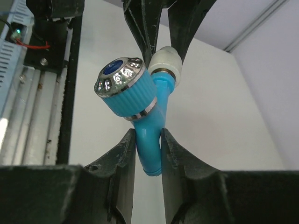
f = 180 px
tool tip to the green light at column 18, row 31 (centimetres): 42
